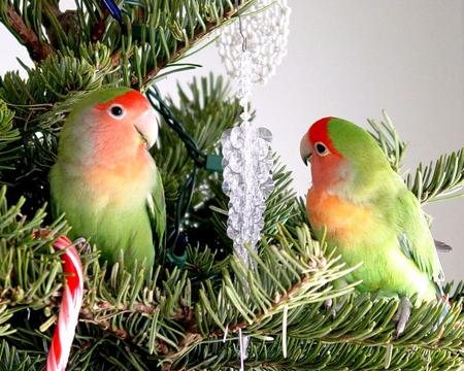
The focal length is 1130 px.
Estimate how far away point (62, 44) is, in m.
0.619
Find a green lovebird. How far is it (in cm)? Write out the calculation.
Pixel: (370, 214)
Opposite edges: (317, 122), (420, 301)
Span in pixels = √((420 - 317)² + (301 - 122)²) = 207 px
True span ≈ 11.5 cm
Depth = focal length × true span / span in pixels = 1130 × 11.5 / 207 = 62.8 cm
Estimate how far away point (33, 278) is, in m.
0.463
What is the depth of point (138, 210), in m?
0.607
